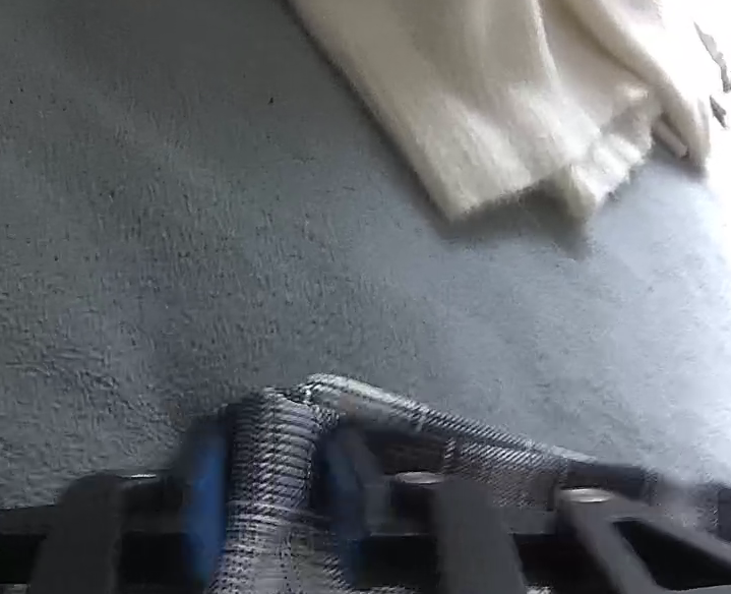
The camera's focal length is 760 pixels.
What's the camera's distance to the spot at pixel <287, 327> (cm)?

17.8

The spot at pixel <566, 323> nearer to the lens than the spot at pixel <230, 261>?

no

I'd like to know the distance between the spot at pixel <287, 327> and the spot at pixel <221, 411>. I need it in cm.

3.1

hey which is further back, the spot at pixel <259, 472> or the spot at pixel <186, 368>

spot at pixel <186, 368>

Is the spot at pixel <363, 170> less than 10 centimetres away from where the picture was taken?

no

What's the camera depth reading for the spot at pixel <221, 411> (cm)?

15.5

